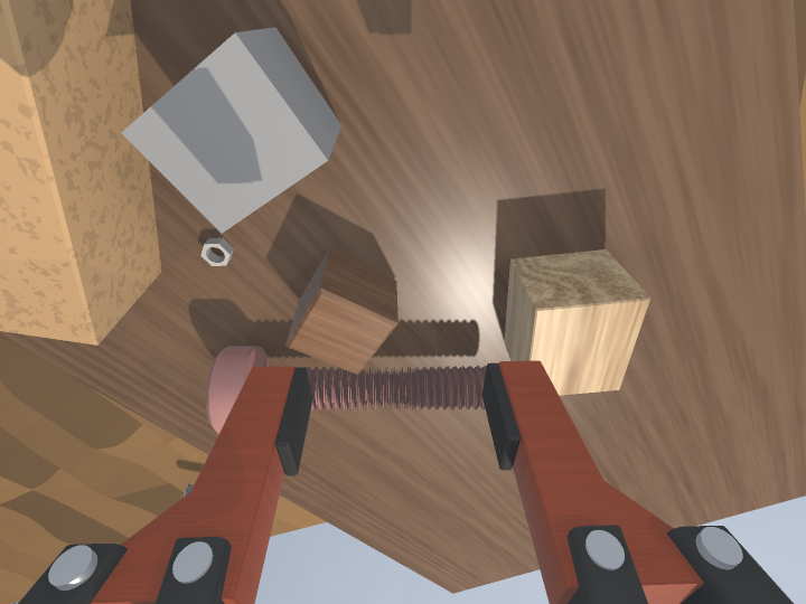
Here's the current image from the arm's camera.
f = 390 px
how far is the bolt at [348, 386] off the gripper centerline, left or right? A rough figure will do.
21 mm to the left.
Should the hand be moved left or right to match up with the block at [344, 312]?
Left.
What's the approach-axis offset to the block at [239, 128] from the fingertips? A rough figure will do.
43 mm.
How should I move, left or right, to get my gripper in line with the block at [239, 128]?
Left.
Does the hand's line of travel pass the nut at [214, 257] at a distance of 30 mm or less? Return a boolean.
False
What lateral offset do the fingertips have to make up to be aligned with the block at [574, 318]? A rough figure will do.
62 mm to the right.
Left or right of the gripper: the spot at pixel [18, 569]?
Left.
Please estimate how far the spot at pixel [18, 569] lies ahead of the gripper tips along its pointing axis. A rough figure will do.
80 mm.
